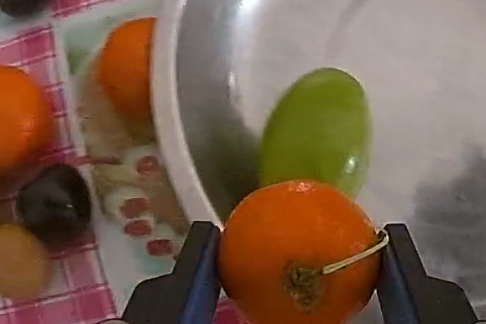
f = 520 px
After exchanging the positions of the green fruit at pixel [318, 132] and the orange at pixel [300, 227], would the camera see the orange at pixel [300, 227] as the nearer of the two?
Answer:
no
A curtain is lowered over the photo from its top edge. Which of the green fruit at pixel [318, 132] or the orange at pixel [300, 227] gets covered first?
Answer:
the green fruit
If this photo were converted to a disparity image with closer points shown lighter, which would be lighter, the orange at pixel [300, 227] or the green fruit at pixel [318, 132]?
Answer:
the orange
